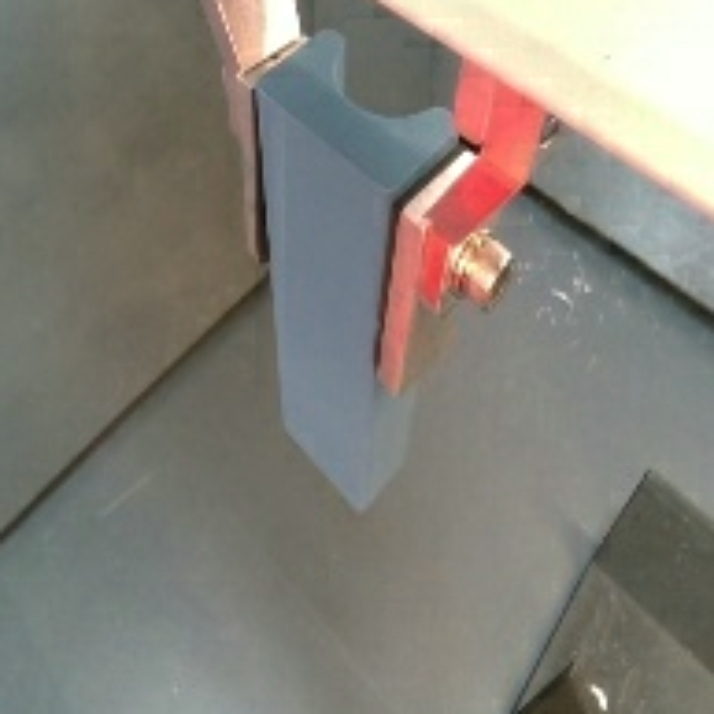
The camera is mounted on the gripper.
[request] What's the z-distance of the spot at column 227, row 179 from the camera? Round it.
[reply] 32 centimeters.
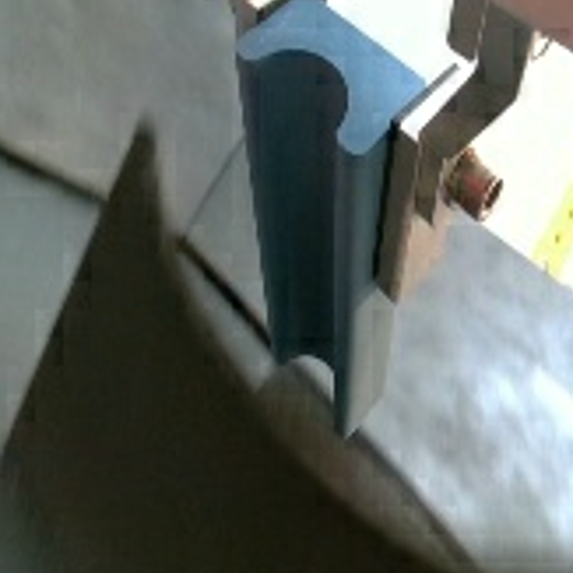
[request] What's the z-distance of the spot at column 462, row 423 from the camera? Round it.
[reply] 34 centimeters.
